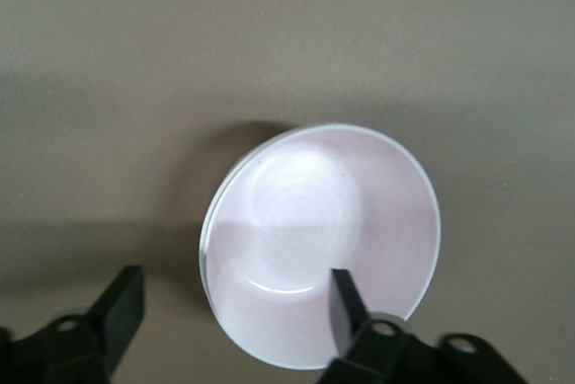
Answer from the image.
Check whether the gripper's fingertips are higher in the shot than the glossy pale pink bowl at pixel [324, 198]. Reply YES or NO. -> NO.
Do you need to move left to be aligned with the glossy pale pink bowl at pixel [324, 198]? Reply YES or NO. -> NO
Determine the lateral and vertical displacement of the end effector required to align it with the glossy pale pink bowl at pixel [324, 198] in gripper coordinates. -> Move 45 millimeters to the right and 31 millimeters up.
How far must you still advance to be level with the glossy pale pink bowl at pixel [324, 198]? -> 55 millimeters along the approach axis.
